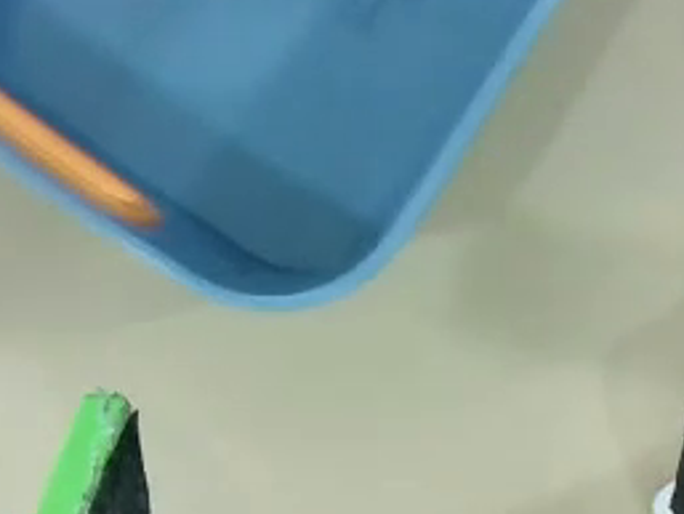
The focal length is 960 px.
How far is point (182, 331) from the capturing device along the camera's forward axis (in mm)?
322

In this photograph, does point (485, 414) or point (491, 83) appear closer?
point (491, 83)

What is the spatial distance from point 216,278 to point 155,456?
0.110 metres

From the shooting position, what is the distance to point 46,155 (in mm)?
246

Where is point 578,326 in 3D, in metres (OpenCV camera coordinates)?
(0.079, 0.024, 0.317)

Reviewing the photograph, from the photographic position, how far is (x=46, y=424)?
1.058ft

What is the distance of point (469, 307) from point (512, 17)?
99mm

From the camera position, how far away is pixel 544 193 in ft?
1.047

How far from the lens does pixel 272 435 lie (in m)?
0.319

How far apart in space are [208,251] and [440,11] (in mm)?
118

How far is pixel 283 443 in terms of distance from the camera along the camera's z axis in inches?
12.57

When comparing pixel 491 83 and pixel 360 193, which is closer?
pixel 491 83

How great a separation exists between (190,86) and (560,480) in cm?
18.3

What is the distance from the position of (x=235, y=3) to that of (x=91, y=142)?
2.69 inches

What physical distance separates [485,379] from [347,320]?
0.164 ft

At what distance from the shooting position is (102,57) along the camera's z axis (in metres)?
0.321

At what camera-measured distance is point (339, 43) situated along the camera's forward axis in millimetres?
319

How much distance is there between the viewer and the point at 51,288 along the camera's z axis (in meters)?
0.323

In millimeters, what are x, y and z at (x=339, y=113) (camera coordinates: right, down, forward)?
(-1, -48, 318)

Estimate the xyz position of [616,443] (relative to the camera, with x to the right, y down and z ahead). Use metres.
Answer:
(0.092, 0.065, 0.315)
